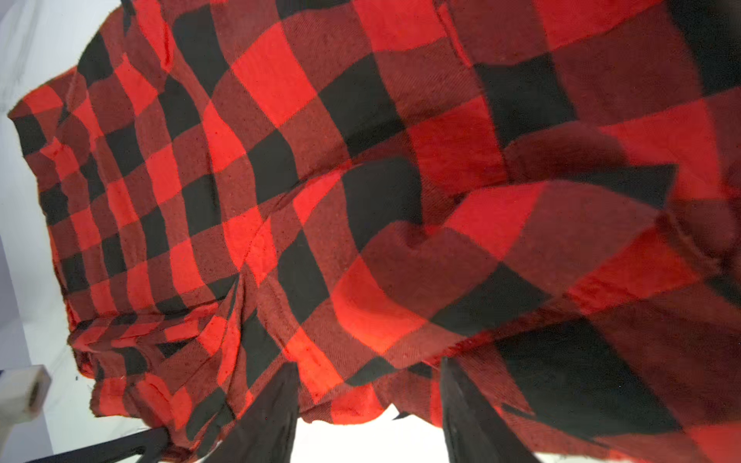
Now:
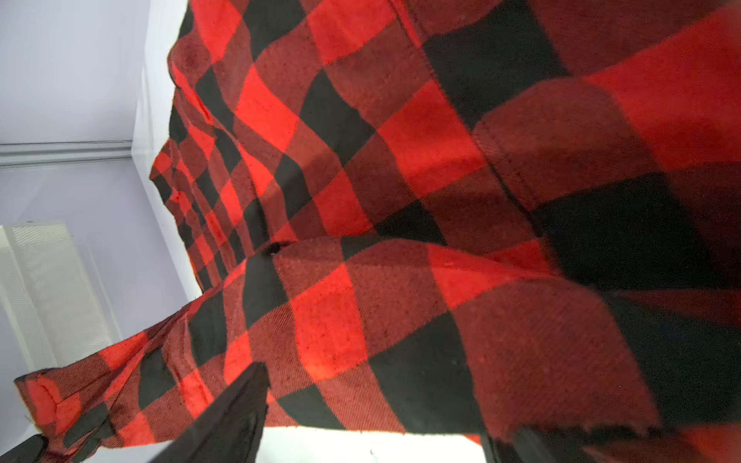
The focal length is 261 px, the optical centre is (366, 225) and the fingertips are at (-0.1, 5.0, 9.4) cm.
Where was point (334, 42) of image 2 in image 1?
[384, 35]
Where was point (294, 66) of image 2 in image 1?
[337, 40]
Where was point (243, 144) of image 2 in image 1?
[220, 106]
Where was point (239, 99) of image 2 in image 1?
[244, 52]
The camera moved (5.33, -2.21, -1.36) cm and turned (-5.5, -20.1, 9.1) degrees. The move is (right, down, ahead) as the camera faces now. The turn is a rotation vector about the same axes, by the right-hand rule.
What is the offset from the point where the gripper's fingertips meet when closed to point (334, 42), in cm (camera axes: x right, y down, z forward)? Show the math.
In image 1: (384, 35)
Lens distortion: small
Corrected for the turn = (384, 35) rotated by (5.5, 20.1, -9.1) degrees = (449, -31)
Disparity in x = 449 - 334 = 115 px
Pixels from centre = 449 - 366 = 83 px
Depth = (focal length · move right - pixels from centre · move ahead) / disparity = (261 · 5.33 - 83 · (-1.36)) / 115 = (1391.13 - (-112.88)) / 115 = 1504.01 / 115 = 13.1 cm
Right of the camera ≈ -1.6 cm
Down from the camera ≈ -8.6 cm
From the fingertips = (right, down, depth) - fingertips = (-1.6, -8.6, 13.1) - (-0.1, 5.0, 9.4) = (-1.5, -13.6, 3.7) cm
Is that point where the fingertips would close? no
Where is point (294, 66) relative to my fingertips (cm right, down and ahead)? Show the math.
In image 1: (337, 40)
Lens distortion: small
Corrected for the turn = (337, 40) rotated by (5.5, 20.1, -9.1) degrees = (397, -1)
Disparity in x = 397 - 294 = 103 px
Pixels from centre = 397 - 366 = 31 px
Depth = (focal length · move right - pixels from centre · move ahead) / disparity = (261 · 5.33 - 31 · (-1.36)) / 103 = (1391.13 - (-42.16)) / 103 = 1433.29 / 103 = 13.9 cm
Right of the camera ≈ -3.9 cm
Down from the camera ≈ -7.9 cm
From the fingertips = (right, down, depth) - fingertips = (-3.9, -7.9, 13.9) - (-0.1, 5.0, 9.4) = (-3.8, -12.9, 4.5) cm
Is that point where the fingertips would close? no
